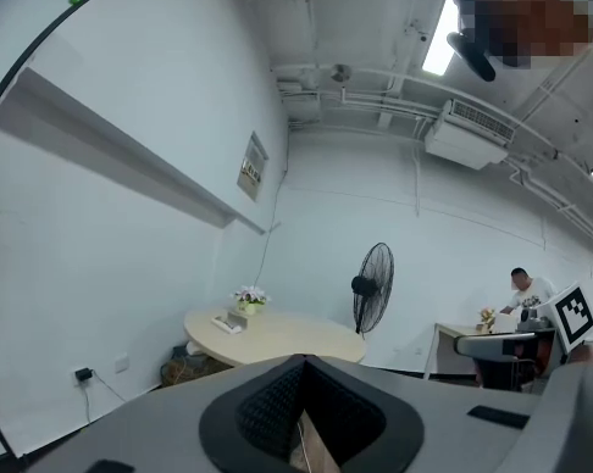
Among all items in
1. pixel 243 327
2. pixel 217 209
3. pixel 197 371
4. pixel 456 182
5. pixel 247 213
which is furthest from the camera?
pixel 456 182

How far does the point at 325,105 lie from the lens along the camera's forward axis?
7.027 ft

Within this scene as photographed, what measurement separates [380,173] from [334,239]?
1.093m

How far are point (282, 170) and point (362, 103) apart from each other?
1.318 m

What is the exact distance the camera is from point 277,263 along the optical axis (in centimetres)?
223.4

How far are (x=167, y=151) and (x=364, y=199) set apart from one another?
2071 mm

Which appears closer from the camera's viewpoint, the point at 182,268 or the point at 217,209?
the point at 182,268

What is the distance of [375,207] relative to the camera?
7.199 ft

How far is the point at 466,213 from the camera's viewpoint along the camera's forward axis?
1.961 meters

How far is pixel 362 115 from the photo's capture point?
232.2 centimetres

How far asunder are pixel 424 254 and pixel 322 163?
1751 millimetres

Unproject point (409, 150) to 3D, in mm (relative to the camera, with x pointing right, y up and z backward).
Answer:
(1567, 1266, -2286)

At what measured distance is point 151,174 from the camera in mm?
866

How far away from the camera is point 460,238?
1914 millimetres

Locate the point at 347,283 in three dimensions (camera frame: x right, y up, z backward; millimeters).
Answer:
(592, -543, -2045)

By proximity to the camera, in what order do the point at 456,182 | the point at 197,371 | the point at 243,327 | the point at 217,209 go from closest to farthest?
the point at 243,327 < the point at 197,371 < the point at 217,209 < the point at 456,182

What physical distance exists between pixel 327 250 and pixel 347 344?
1.429 m

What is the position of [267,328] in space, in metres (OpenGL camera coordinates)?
(-0.153, -0.475, -0.873)

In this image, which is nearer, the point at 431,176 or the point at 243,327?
the point at 243,327

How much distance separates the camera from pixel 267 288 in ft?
7.173

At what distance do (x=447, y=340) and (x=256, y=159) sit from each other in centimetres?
305.3

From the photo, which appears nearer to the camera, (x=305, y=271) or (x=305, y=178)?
(x=305, y=271)

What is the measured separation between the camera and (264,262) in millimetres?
2267
